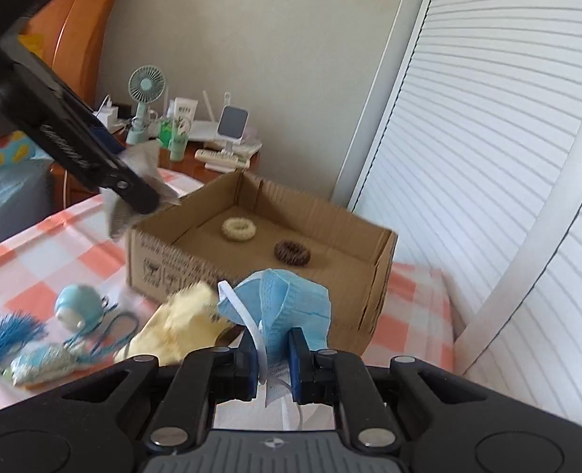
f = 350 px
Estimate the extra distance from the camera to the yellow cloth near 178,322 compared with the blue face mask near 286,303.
About 15.4 centimeters.

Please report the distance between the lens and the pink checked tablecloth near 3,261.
About 31.8 centimeters.

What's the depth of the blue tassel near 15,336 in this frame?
About 25.0 centimeters.

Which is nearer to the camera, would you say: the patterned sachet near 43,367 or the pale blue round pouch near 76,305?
The patterned sachet.

